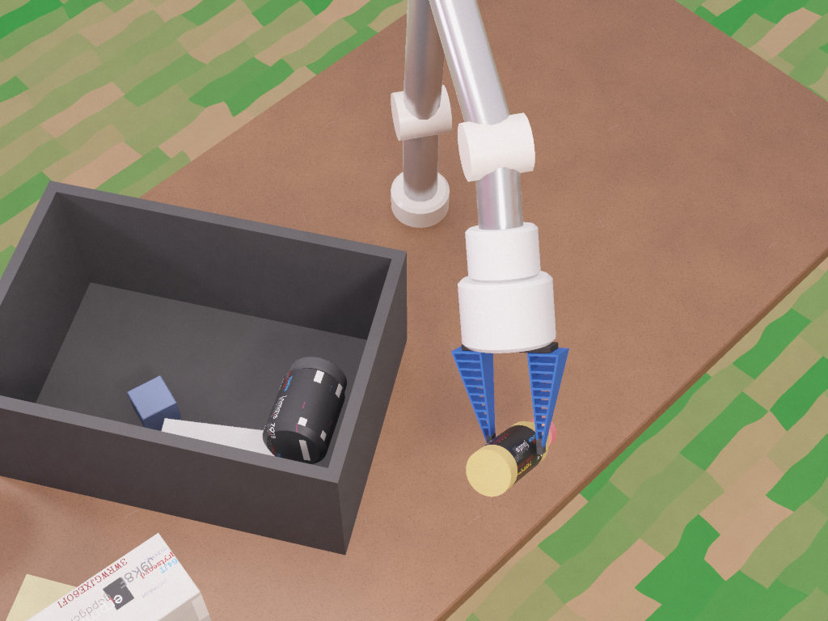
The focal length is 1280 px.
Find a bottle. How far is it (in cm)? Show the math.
Pixel: (506, 458)
Edge pixels: (497, 436), (527, 472)
Size in the image = √((527 - 497)² + (472 - 436)²) = 47 px
Physical size ≈ 4.1 cm
Depth = focal length × physical size / size in the image = 1280 × 4.1 / 47 = 111.7 cm
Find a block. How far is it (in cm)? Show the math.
Pixel: (154, 403)
Edge pixels: (143, 384), (163, 421)
Size in the image = √((163 - 143)² + (421 - 384)²) = 42 px
Physical size ≈ 4.4 cm
Depth = focal length × physical size / size in the image = 1280 × 4.4 / 42 = 134.1 cm
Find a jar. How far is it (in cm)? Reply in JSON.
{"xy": [306, 411], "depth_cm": 123.7}
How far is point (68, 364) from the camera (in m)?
1.400
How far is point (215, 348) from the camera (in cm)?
141.2
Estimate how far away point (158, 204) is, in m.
1.310
